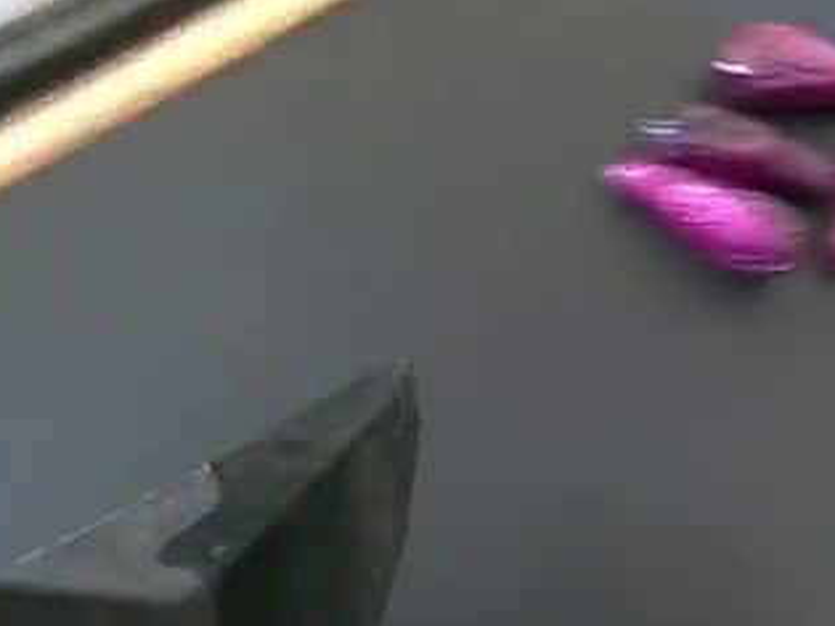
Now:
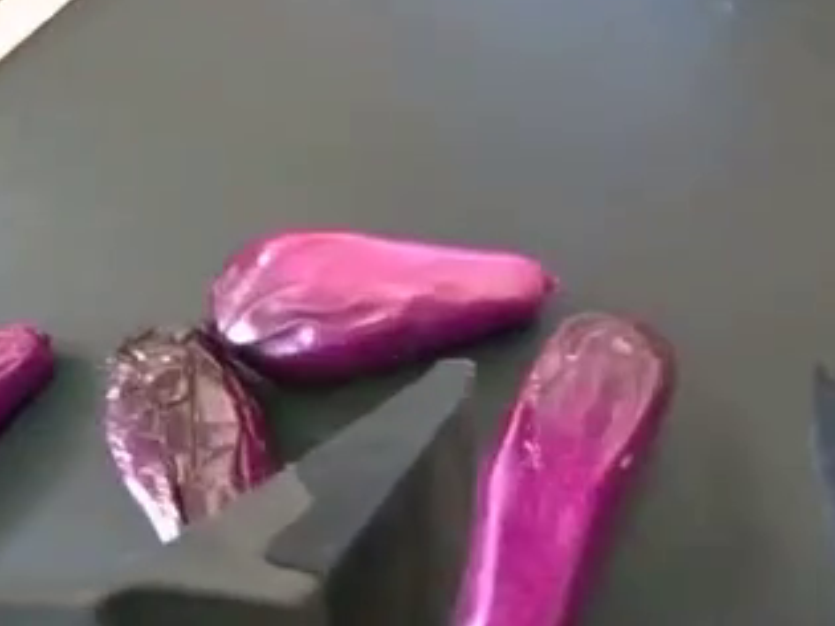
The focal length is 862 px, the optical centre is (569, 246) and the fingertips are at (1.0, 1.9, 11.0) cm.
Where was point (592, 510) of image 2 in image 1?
out of view
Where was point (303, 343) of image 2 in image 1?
[782, 81]
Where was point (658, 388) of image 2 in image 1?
out of view
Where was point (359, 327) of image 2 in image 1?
[814, 80]
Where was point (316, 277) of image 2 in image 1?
[792, 48]
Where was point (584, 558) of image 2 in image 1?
out of view
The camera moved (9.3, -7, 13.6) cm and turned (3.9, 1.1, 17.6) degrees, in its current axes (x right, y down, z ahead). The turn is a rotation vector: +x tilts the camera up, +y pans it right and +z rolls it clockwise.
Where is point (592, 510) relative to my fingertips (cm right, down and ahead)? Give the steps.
Same point in image 1: out of view, so can't triangulate
Depth by eye ≈ 13.5 cm
Right of the camera = (x - centre x) · depth / focal length = (592 - 569) · 13.5 / 862 = 0.4 cm
Down from the camera = (y - centre y) · depth / focal length = (510 - 246) · 13.5 / 862 = 4.1 cm
Offset = (right, down, depth) - fingertips = (0.4, 4.1, 13.5) - (1.0, 1.9, 11.0) = (-0.6, 2.2, 2.5) cm
Would closing now pinch that exact spot? no
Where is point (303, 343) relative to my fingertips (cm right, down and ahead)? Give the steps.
Same point in image 1: (782, 81)
Lens distortion: small
Corrected for the turn = (782, 81) rotated by (-3.9, -1.1, -17.6) degrees = (712, 88)
Disparity in x = 712 - 303 = 409 px
Pixels from centre = 712 - 569 = 143 px
Depth = (focal length · move right - pixels from centre · move ahead) / disparity = (862 · 9.3 - 143 · 13.6) / 409 = (8016.6 - 1944.8) / 409 = 6071.8 / 409 = 14.8 cm
Right of the camera = (x - centre x) · depth / focal length = (303 - 569) · 14.8 / 862 = -4.6 cm
Down from the camera = (y - centre y) · depth / focal length = (343 - 246) · 14.8 / 862 = 1.7 cm
Offset = (right, down, depth) - fingertips = (-4.6, 1.7, 14.8) - (1.0, 1.9, 11.0) = (-5.6, -0.2, 3.8) cm
Would closing now pinch that exact spot? no
